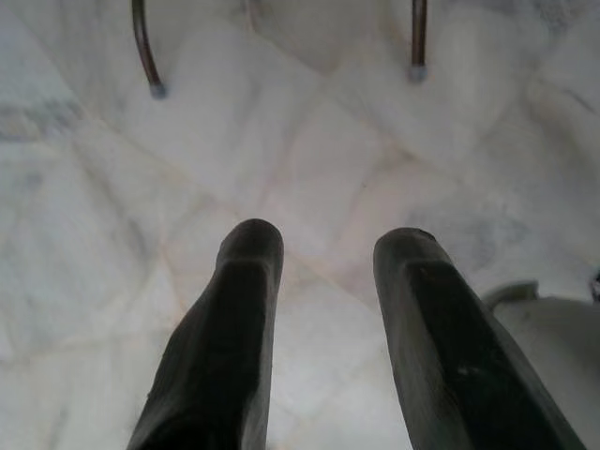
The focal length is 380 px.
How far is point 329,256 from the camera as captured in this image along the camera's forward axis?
62.8cm

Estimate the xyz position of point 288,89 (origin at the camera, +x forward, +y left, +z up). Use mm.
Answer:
(645, 20, 236)

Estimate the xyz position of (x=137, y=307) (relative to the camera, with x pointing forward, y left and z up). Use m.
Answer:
(0.698, 0.300, -0.148)

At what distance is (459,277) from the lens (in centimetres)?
7.3

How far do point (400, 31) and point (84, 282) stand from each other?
28.61 inches

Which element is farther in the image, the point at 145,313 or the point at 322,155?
the point at 145,313

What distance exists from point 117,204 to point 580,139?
0.78 meters

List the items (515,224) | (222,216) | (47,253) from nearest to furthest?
(515,224) → (222,216) → (47,253)

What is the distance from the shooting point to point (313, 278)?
0.63 m

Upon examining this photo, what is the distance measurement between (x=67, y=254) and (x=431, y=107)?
71.8cm

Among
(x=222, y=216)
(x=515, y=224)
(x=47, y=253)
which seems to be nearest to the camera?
(x=515, y=224)

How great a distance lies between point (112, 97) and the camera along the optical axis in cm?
71.2

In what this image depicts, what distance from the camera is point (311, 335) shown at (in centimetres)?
63.3

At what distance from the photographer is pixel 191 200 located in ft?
2.21

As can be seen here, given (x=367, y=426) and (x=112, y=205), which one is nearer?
(x=367, y=426)

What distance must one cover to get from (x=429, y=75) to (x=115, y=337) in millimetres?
724

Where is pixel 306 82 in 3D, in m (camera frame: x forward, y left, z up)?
(0.639, -0.011, 0.245)

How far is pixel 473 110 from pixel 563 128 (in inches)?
5.29

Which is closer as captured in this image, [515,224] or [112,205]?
[515,224]

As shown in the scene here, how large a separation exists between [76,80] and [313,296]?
2.053 feet

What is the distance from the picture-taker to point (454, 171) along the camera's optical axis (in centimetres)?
59.3

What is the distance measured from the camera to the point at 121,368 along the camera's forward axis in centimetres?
70.8

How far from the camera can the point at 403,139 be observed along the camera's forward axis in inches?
23.91
